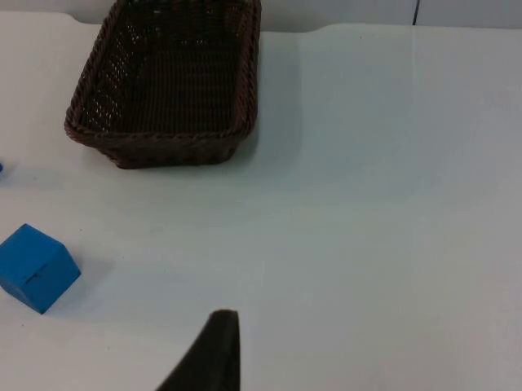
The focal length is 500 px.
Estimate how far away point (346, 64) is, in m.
0.669
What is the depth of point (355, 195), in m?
0.518
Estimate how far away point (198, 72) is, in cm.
66.8
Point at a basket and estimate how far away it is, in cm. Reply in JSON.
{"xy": [167, 77], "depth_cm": 66.5}
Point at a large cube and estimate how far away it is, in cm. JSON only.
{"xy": [37, 268], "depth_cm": 41.9}
